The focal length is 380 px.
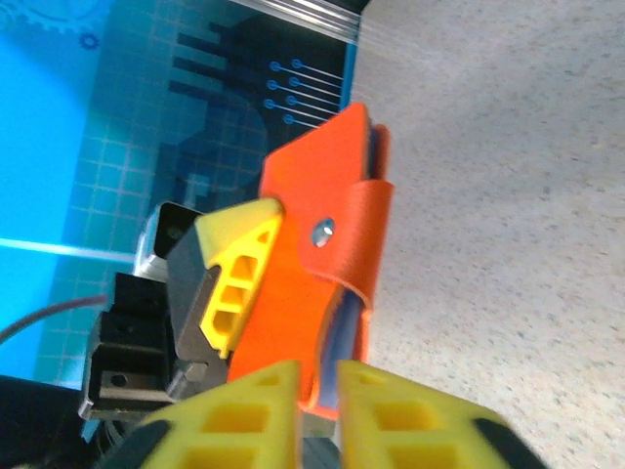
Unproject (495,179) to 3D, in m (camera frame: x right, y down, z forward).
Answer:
(0.153, -0.050, 0.320)

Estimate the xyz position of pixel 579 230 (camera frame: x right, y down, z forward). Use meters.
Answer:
(0.172, -0.005, 0.245)

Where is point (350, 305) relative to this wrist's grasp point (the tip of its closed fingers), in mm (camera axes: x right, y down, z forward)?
(9, -15, 17)

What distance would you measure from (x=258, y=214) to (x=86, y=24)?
2.078 ft

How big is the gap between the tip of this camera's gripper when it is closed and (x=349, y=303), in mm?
25

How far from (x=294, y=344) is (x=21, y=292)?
1.939ft

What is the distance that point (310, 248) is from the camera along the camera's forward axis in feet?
0.421

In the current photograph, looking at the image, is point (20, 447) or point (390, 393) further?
point (20, 447)

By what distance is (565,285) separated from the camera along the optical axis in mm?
248

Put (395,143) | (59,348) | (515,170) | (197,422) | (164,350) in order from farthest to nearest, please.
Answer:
(59,348), (395,143), (515,170), (164,350), (197,422)

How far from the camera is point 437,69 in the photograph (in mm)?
427

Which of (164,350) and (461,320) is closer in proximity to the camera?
(164,350)

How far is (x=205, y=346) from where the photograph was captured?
0.487 feet

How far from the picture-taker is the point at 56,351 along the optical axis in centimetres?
54.6

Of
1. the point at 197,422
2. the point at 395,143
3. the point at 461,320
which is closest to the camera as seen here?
the point at 197,422

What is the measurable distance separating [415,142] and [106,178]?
18.12 inches

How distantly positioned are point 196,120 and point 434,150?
1.342 ft

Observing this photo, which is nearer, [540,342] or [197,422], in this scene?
[197,422]

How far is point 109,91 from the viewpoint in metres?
0.595

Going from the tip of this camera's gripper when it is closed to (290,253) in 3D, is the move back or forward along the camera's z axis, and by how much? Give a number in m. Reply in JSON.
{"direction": "forward", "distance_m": 0.049}

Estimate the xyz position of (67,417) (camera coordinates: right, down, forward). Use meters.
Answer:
(-0.126, 0.092, 0.193)

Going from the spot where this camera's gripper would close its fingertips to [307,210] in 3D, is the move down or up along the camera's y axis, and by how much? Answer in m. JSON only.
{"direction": "up", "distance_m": 0.045}

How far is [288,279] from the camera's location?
13.7 centimetres

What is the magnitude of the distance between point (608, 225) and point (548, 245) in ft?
0.134

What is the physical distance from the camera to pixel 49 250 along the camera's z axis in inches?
21.91

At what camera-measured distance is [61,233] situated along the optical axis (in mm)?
562

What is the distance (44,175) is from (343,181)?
0.599 meters
